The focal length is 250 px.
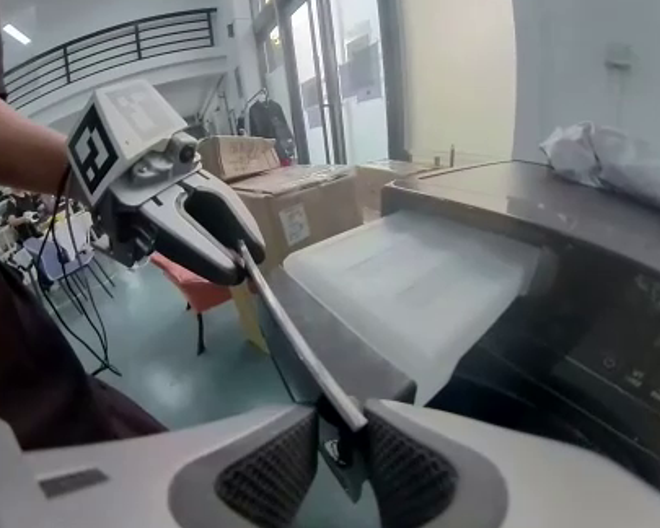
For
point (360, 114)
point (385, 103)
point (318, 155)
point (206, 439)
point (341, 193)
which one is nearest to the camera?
point (206, 439)

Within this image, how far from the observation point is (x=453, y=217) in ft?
0.767

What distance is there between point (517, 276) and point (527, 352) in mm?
79

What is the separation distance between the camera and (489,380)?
21.1 cm

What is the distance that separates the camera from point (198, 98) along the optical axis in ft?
12.985

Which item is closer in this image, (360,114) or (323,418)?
(323,418)

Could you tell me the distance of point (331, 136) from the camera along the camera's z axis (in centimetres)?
222.7

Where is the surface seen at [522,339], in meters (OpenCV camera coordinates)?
(0.178, 0.069, 0.183)

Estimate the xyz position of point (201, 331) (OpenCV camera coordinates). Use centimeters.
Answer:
(-67.7, 34.8, 117.5)

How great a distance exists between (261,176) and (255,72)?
3.347 m

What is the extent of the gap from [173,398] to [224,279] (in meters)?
1.167

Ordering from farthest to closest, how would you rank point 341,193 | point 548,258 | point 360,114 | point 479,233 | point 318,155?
point 318,155 > point 360,114 > point 341,193 > point 479,233 > point 548,258

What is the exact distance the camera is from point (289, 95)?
2.509 meters

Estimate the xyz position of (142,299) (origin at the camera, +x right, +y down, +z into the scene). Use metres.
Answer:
(-1.523, 0.267, 1.711)

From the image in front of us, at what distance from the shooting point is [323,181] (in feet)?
2.218

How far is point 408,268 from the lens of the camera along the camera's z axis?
0.182m

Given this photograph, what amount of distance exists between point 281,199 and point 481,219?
1.565ft

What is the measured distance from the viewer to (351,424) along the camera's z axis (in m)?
0.091

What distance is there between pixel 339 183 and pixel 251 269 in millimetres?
594

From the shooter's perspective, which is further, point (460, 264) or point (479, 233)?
point (479, 233)

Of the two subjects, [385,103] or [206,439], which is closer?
[206,439]

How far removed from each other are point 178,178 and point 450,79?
162.9 cm

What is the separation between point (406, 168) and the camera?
1.361 metres
